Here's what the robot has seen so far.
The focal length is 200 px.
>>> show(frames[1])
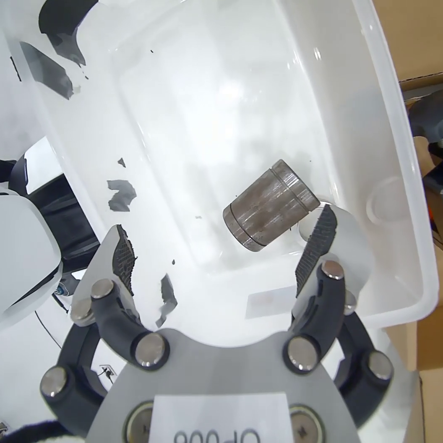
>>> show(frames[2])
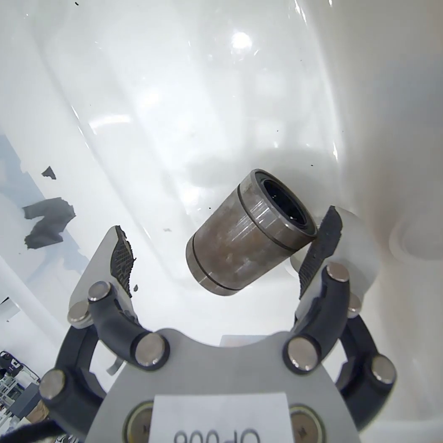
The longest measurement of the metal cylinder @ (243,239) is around 0.08 m.
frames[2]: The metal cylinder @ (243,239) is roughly 0.05 m across.
